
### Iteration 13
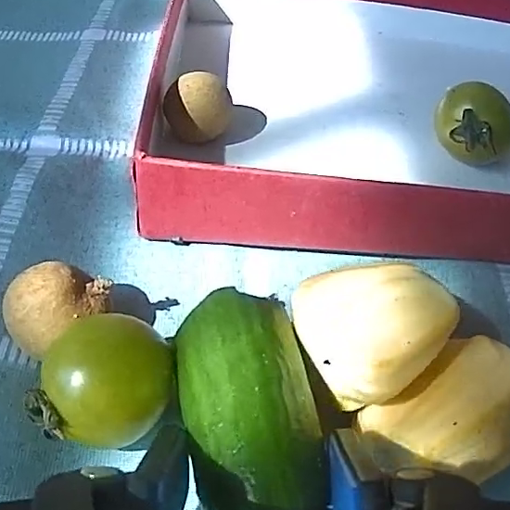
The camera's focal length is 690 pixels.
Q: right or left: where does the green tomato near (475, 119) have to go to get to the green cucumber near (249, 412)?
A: left

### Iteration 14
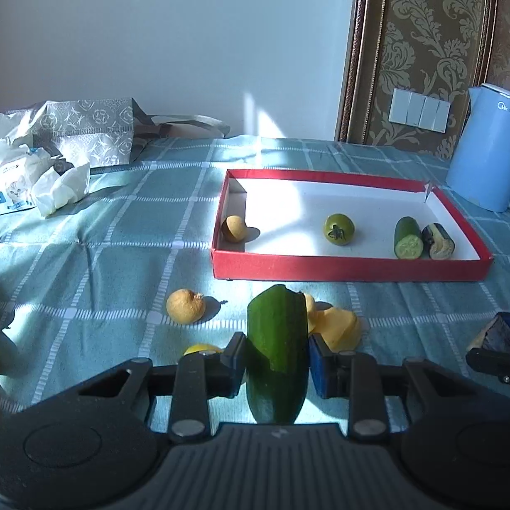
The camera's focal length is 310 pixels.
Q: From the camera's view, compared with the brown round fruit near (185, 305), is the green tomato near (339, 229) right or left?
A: right
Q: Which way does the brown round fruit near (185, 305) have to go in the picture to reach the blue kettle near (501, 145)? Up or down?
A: up
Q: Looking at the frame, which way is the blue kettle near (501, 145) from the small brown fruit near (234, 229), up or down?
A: up
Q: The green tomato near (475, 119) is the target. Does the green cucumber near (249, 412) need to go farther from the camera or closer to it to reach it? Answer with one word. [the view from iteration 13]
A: farther
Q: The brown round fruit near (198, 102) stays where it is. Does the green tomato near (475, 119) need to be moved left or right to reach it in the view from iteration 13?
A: left
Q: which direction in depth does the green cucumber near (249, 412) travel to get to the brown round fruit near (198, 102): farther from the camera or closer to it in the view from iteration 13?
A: farther
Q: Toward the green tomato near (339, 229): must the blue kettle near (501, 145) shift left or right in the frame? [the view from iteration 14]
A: left
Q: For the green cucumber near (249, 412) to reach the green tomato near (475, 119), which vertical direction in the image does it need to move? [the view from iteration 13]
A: up
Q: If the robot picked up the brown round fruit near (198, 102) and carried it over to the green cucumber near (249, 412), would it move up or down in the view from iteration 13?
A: down
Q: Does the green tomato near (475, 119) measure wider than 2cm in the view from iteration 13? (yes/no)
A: yes
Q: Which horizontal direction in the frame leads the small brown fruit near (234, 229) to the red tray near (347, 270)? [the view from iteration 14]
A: right
